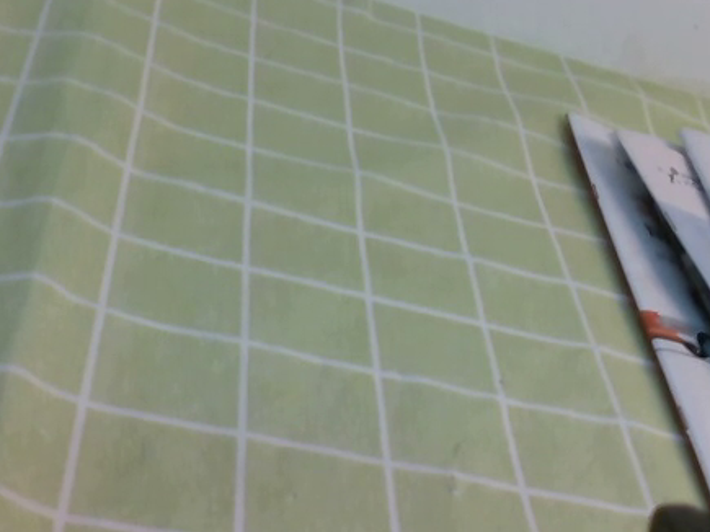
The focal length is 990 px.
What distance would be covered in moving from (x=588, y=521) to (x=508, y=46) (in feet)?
1.199

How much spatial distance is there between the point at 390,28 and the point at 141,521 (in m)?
0.386

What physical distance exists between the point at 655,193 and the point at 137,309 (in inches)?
11.27

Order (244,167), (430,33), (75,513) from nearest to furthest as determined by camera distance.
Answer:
1. (75,513)
2. (244,167)
3. (430,33)

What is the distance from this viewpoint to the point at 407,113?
51.5cm

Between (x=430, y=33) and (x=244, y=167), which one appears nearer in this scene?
(x=244, y=167)

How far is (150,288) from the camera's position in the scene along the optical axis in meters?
0.343

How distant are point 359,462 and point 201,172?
0.150 meters

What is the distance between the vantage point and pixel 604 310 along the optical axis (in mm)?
439

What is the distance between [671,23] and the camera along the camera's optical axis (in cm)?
64.0

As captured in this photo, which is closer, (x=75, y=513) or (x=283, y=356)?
(x=75, y=513)

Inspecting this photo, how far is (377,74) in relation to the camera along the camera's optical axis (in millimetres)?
536

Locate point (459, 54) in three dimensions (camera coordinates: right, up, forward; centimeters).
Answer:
(6.1, 12.4, 59.3)

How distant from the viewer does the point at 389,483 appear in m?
0.317

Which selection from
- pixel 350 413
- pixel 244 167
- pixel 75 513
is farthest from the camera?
pixel 244 167

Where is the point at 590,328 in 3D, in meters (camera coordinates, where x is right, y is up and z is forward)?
(0.100, -0.027, 0.424)

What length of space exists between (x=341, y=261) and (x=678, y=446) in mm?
149

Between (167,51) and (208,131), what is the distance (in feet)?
0.198

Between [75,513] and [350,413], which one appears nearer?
[75,513]

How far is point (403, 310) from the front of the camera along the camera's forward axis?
1.273ft

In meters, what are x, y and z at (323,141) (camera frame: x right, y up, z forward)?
(-0.015, 0.058, 0.464)

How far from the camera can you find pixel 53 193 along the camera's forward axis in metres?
0.354

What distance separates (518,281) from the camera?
43.3cm
